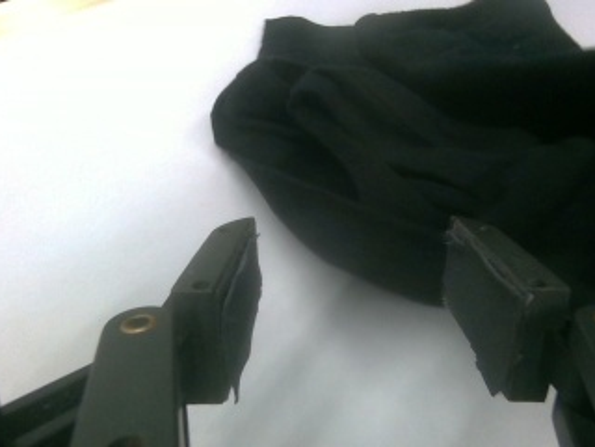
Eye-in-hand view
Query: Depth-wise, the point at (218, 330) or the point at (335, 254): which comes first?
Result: Going with the point at (218, 330).
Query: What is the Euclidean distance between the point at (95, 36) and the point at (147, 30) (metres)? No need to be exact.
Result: Straight line: 0.03 m.
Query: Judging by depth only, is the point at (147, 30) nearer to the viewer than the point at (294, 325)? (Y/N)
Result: N
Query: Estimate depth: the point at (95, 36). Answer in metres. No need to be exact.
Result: The camera is 0.26 m from the point at (95, 36).
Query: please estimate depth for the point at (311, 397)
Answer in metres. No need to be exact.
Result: Its depth is about 0.13 m.
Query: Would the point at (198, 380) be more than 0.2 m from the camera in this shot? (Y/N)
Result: N
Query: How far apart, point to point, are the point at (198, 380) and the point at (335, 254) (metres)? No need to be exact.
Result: The distance is about 0.08 m.
